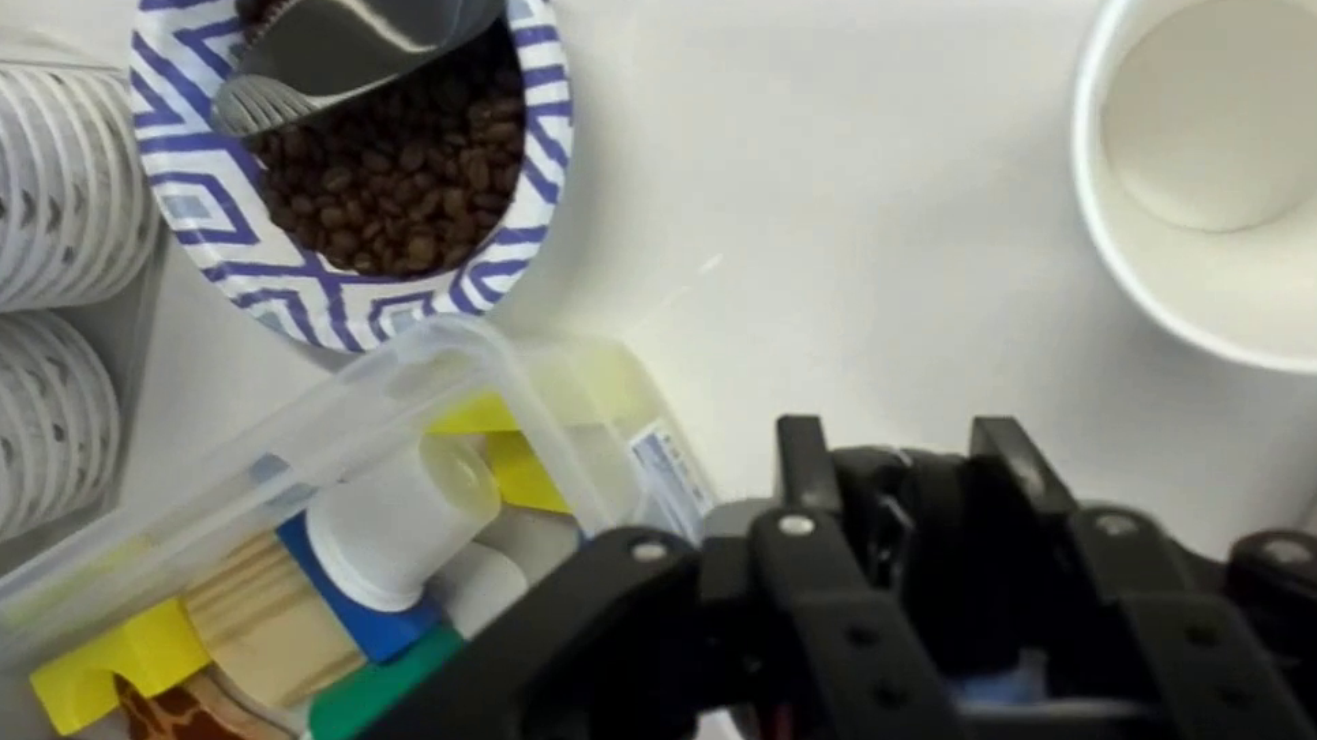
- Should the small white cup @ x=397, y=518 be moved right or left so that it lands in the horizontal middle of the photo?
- Right
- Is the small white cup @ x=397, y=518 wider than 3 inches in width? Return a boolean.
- False
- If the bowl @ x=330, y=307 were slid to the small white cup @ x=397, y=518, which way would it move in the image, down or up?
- Down
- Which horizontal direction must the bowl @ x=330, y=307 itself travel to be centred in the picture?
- Right
